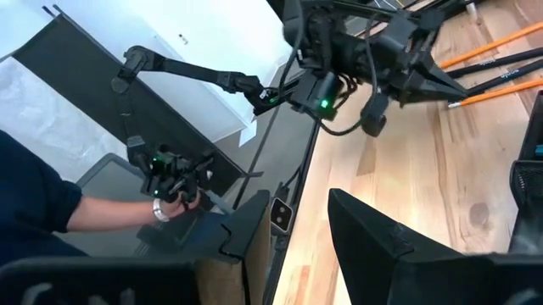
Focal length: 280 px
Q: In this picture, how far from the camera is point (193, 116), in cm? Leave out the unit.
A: 317.1
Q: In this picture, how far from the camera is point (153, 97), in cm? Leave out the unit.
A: 207.1
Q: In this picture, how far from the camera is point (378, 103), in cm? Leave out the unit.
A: 36.2
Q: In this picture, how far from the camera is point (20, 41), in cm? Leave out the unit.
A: 182.0
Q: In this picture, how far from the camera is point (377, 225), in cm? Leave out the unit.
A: 7.3
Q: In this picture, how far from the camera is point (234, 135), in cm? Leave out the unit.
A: 341.9
